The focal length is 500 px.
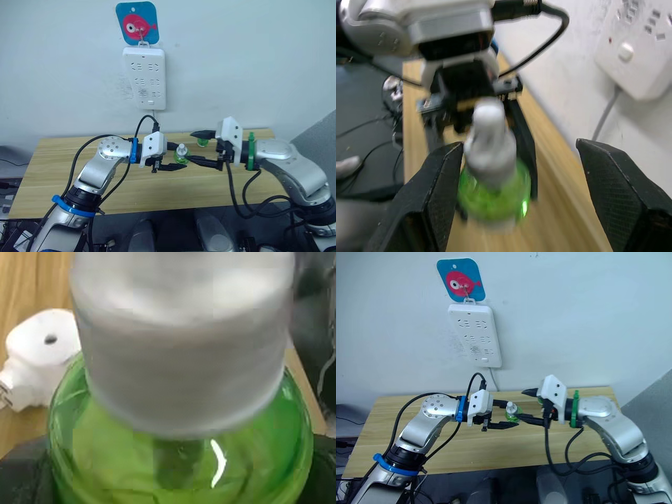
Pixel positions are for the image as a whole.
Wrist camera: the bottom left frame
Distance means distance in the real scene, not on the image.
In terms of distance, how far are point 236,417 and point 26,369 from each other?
26.7cm

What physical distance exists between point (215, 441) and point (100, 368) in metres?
0.018

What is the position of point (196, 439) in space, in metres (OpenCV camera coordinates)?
(0.004, 0.008, 0.065)

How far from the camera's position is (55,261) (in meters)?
0.460

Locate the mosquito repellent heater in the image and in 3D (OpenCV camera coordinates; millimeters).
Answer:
[38, 357], at (-83, -13, 311)

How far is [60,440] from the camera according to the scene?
7.3 cm

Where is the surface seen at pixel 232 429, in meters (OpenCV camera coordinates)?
(0.008, 0.007, 0.065)

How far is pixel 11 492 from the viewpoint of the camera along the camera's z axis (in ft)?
0.227

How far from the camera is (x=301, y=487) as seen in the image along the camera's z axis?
2.99 inches

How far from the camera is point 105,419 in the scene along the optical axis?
6.8 centimetres

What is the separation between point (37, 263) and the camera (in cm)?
45.9

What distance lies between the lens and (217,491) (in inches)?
2.68

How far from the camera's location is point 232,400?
0.061 m

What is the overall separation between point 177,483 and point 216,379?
0.69 inches
